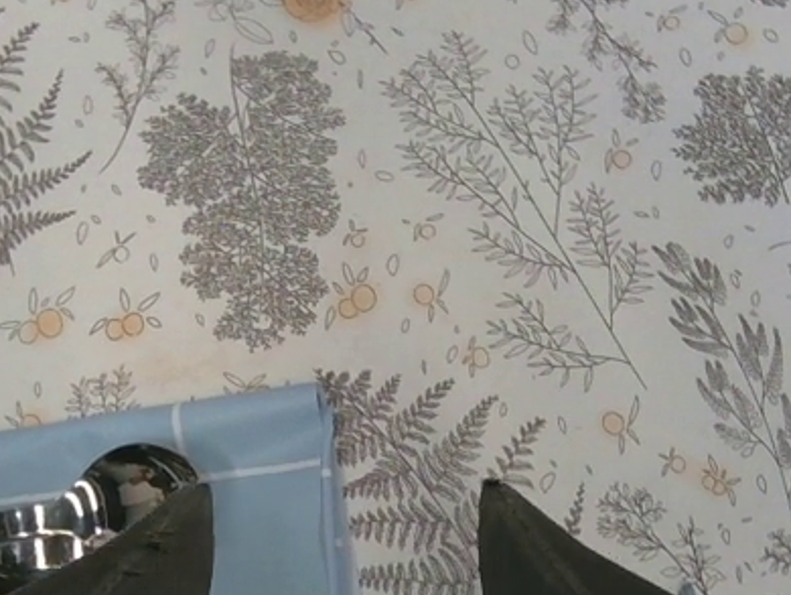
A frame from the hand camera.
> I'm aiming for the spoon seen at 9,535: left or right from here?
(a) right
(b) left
b
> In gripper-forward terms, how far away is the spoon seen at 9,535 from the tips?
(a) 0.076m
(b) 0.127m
a
